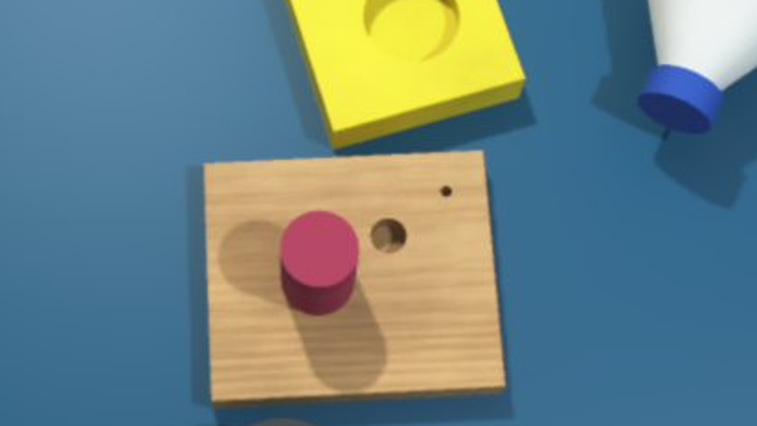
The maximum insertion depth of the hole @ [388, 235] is 1.1 cm.
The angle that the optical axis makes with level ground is 72 degrees.
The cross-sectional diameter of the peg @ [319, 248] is 2.9 cm.
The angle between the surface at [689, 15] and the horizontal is 40 degrees.
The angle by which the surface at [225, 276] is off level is 0 degrees.
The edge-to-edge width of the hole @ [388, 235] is 1.4 cm.
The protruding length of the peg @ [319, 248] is 4.3 cm.
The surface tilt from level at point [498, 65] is 0 degrees.
